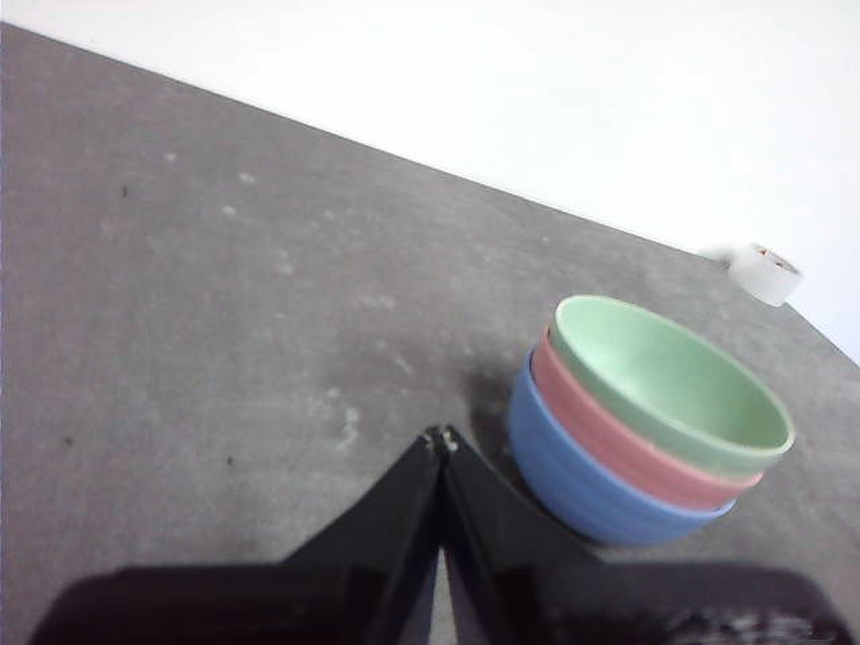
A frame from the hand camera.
Operator: To tow the green bowl at (679, 390) toward the nearer side edge of the picture, do you pull it right?
Robot: yes
Operator: Starting from the centre of the picture, which direction leads toward the green bowl at (679, 390), left or right?
Robot: right
